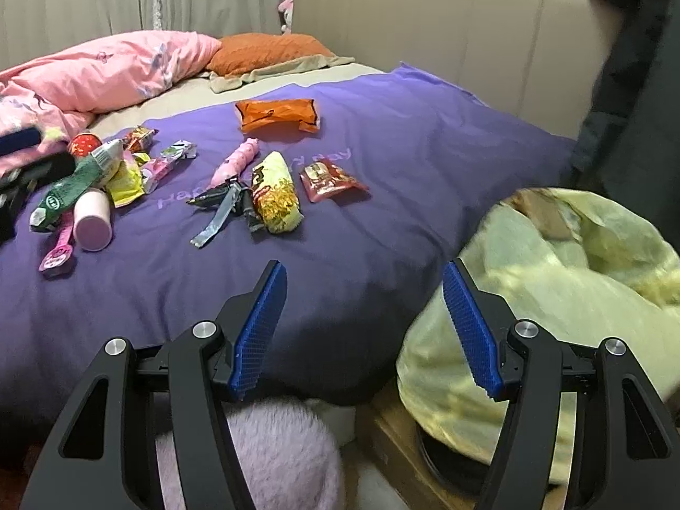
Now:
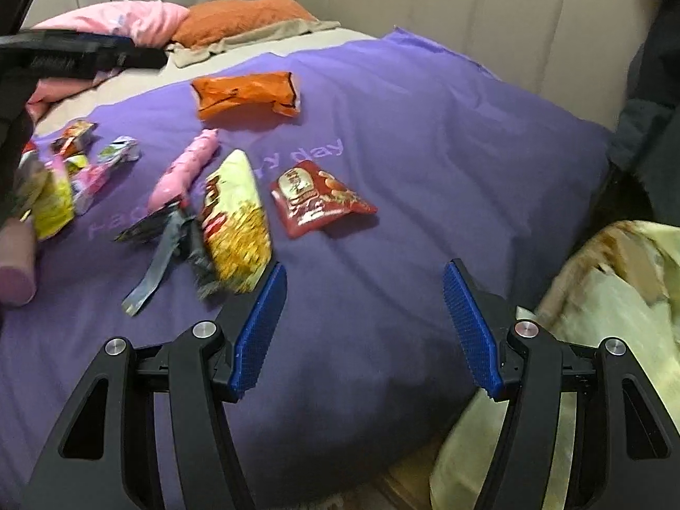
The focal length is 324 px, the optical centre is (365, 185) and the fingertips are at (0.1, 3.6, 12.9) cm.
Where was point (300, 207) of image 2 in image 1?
[319, 184]
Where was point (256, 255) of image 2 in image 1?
[291, 204]
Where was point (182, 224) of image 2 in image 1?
[238, 192]
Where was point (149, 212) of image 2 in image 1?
[211, 186]
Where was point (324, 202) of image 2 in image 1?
[335, 181]
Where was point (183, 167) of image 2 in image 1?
[235, 161]
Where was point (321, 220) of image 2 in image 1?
[332, 192]
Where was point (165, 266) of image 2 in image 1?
[225, 218]
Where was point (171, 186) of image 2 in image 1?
[228, 170]
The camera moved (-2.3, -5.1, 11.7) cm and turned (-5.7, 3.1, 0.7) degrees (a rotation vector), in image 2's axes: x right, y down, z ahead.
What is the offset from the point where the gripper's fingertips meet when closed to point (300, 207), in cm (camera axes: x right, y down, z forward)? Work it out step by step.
Match in image 1: (319, 184)
Lens distortion: small
With the camera's turn undone = (319, 184) rotated by (5.7, -3.1, -0.7) degrees = (300, 152)
Disparity in y = 152 - 207 = -55 px
Pixels from centre = 152 - 185 = -33 px
Depth = (focal length · move down - pixels from centre · move ahead) / disparity = (324 · (-5.1) - (-33) · 11.7) / (-55) = (-1652.4 - (-386.1)) / (-55) = -1266.3 / (-55) = 23.0 cm
Right of the camera = (x - centre x) · depth / focal length = (300 - 365) · 23.0 / 324 = -4.6 cm
Down from the camera = (y - centre y) · depth / focal length = (207 - 185) · 23.0 / 324 = 1.6 cm
From the fingertips = (right, down, depth) - fingertips = (-4.6, 1.6, 23.0) - (0.1, 3.6, 12.9) = (-4.7, -2.0, 10.1) cm
Would closing now pinch that exact spot? no
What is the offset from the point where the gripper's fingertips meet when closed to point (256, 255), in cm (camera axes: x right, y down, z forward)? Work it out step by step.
Match in image 1: (291, 204)
Lens distortion: small
With the camera's turn undone = (291, 204) rotated by (5.7, -3.1, -0.7) degrees = (272, 173)
Disparity in y = 173 - 255 = -82 px
Pixels from centre = 173 - 185 = -12 px
Depth = (focal length · move down - pixels from centre · move ahead) / disparity = (324 · (-5.1) - (-12) · 11.7) / (-82) = (-1652.4 - (-140.4)) / (-82) = -1512 / (-82) = 18.4 cm
Right of the camera ≈ -6.6 cm
Down from the camera ≈ 4.3 cm
From the fingertips = (right, down, depth) - fingertips = (-6.6, 4.3, 18.4) - (0.1, 3.6, 12.9) = (-6.7, 0.7, 5.5) cm
Would closing now pinch that exact spot? no
